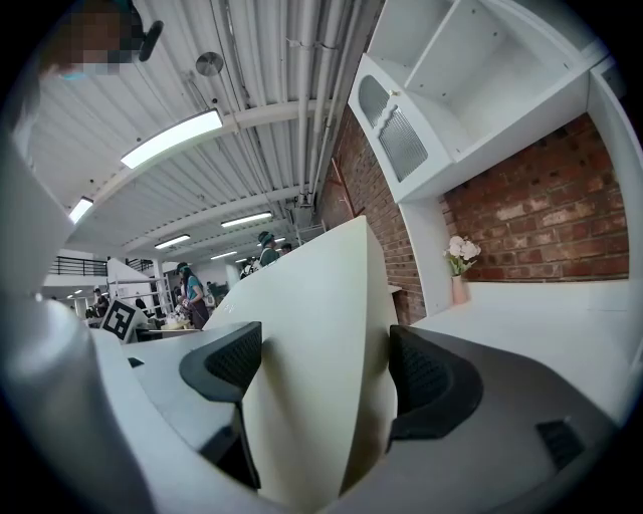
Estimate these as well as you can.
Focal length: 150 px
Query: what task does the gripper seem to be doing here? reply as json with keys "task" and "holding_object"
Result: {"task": "unclear, the open gripper is facing the edge of a white panel", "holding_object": "unclear"}
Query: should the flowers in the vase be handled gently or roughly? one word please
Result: gently
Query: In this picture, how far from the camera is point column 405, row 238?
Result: 103.1 centimeters from the camera.
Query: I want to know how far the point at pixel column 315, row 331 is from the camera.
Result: 7.6 centimeters from the camera.
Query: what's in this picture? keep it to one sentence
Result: a fisheye view from a gripper with black fingers in front of a white panel, with a white cabinet, a brick wall and a vase of flowers on the right and people in a big open room on the left.
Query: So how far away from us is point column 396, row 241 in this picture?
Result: Maybe 114.7 centimeters.
